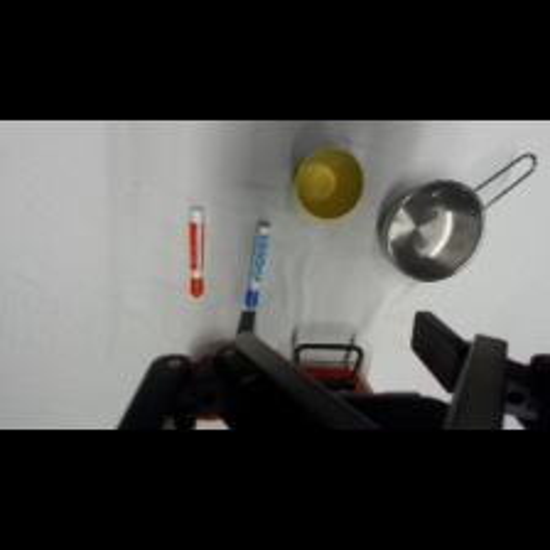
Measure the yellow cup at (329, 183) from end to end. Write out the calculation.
Real size ≈ 8.5 cm
Edges: (314, 215), (345, 154)
Size in the image = √((345 - 314)² + (215 - 154)²) = 68 px
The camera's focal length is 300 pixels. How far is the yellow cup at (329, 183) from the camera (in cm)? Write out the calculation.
Depth = focal length · real size / size in the image = 300 · 8.5 / 68 = 37.5 cm
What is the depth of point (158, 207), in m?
0.409
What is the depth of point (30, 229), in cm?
40.4
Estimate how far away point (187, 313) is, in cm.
45.9
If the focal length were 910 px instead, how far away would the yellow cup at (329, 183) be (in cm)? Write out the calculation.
Depth = focal length · real size / size in the image = 910 · 8.5 / 68 = 113.8 cm
